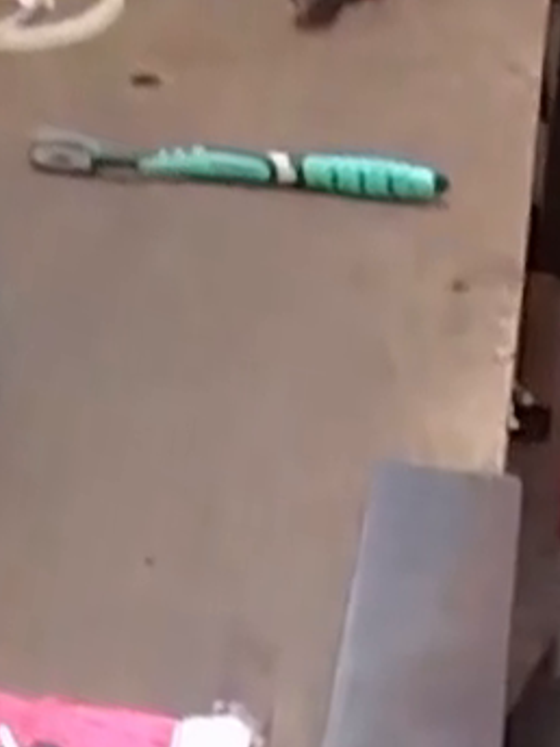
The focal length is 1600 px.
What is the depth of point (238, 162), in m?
0.71
